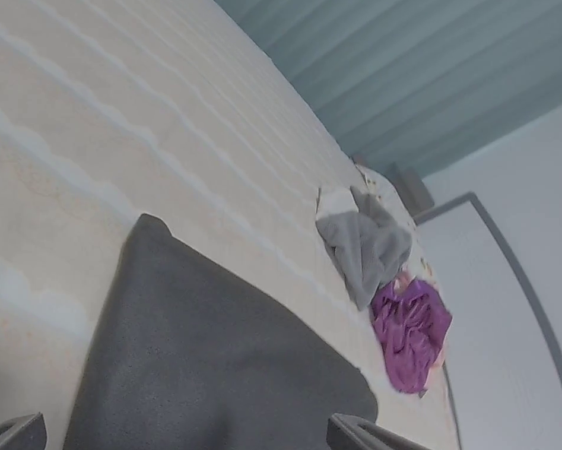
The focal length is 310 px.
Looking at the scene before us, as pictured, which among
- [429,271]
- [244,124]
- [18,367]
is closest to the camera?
[18,367]

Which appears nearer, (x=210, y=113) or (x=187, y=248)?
(x=187, y=248)

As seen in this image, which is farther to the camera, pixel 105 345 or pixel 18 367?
pixel 105 345

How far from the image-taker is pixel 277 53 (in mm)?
1406

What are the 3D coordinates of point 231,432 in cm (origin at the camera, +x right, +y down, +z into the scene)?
(-2.0, 10.4, 13.4)

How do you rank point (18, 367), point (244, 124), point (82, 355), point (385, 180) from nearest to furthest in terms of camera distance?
point (18, 367), point (82, 355), point (244, 124), point (385, 180)

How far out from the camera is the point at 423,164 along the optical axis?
1.83m

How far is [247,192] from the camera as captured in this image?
0.32 meters

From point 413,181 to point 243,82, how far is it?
146.2 cm

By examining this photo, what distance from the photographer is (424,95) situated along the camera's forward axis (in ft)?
5.10

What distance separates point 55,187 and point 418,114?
180.5 cm

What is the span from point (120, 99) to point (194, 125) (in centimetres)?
9.0

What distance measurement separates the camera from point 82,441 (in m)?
0.07

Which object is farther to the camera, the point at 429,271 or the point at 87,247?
the point at 429,271

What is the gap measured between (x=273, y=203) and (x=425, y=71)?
4.984 feet

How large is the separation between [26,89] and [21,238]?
0.350 feet

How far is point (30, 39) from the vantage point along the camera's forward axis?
162 millimetres

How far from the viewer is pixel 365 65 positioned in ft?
4.80

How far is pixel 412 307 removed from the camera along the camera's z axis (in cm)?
48.6

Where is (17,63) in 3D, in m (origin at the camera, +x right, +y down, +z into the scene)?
(-0.158, -0.115, 0.142)

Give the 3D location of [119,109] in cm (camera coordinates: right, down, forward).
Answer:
(-11.5, -9.2, 20.7)

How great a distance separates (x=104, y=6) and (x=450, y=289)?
1.46 metres

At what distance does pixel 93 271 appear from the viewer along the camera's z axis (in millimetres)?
127
